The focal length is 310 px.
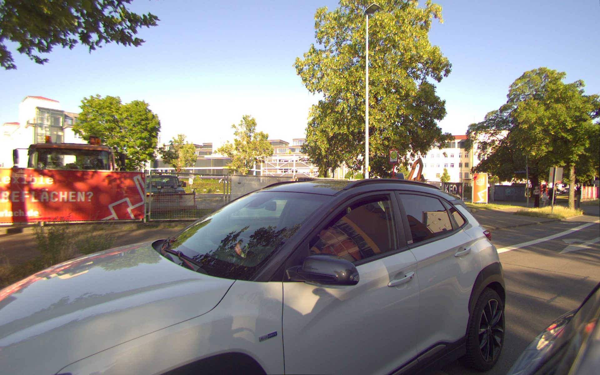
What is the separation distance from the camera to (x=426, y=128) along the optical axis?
49.7ft

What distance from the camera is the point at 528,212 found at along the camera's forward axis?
18.7 meters

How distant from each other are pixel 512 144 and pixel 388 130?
3641 cm

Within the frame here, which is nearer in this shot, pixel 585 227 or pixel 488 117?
pixel 585 227

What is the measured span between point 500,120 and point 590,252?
115 ft

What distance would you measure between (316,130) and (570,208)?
17290mm

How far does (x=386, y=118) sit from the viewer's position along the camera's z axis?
1538 centimetres

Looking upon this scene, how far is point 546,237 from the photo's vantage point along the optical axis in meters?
10.1

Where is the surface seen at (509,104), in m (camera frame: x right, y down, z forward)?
(25.79, -9.23, 37.42)

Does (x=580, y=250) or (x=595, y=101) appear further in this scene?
(x=595, y=101)

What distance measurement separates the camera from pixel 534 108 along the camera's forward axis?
2085 centimetres

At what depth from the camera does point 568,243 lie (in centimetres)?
891

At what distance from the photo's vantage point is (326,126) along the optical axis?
53.7 feet

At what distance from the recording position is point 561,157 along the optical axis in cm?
2109

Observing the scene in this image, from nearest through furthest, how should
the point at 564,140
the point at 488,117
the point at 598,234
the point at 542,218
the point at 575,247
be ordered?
the point at 575,247
the point at 598,234
the point at 542,218
the point at 564,140
the point at 488,117

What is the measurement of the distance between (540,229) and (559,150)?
45.2ft

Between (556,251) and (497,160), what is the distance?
117 feet

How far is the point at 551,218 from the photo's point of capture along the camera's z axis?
642 inches

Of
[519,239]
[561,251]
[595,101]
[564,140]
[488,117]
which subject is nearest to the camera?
[561,251]

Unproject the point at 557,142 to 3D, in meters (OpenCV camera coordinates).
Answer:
(19.67, -2.96, 23.29)

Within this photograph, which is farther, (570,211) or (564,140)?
(564,140)

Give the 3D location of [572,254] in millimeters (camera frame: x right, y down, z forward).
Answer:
(6583, 1614, 7401)

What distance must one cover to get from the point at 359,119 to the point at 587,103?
48.9ft
